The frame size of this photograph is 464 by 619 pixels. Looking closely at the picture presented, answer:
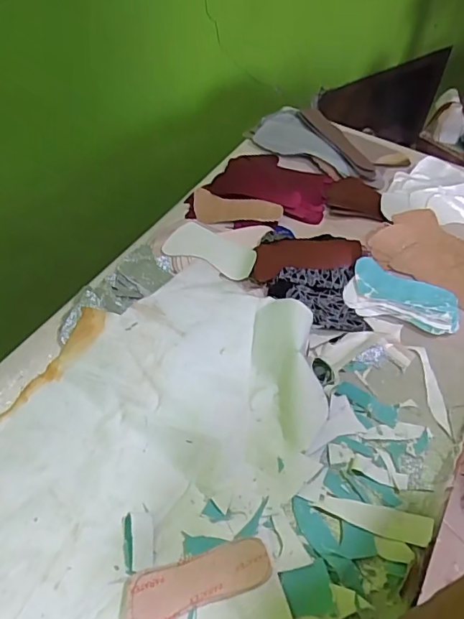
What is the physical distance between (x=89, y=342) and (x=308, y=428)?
324mm

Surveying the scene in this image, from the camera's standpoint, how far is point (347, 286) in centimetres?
80.2

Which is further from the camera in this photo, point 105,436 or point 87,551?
point 105,436

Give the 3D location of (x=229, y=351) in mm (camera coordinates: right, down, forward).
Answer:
(-4, 62, 728)

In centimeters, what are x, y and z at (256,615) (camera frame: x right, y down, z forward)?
(2.5, 31.7, 51.3)

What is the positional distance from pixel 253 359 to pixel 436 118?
947 millimetres

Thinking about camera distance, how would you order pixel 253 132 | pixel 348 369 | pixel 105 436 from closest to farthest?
1. pixel 105 436
2. pixel 348 369
3. pixel 253 132

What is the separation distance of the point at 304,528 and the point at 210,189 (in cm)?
61.9

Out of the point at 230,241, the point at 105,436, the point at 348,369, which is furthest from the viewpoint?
the point at 230,241

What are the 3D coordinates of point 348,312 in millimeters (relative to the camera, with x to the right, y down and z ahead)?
(185, 4, 786)

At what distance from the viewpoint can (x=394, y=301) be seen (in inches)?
30.85

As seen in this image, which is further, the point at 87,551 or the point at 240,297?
the point at 240,297

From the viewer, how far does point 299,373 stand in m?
0.682

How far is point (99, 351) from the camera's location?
0.689 meters

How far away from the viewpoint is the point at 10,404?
0.659 metres

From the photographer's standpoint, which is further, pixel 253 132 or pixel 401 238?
pixel 253 132

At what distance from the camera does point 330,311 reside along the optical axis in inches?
30.73

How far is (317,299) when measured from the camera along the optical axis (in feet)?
2.592

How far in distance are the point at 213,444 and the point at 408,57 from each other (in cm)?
166.5

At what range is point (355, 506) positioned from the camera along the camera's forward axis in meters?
0.599

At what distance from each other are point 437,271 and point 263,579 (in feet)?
1.893

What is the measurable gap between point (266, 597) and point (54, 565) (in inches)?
9.15

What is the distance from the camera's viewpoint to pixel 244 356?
0.720m
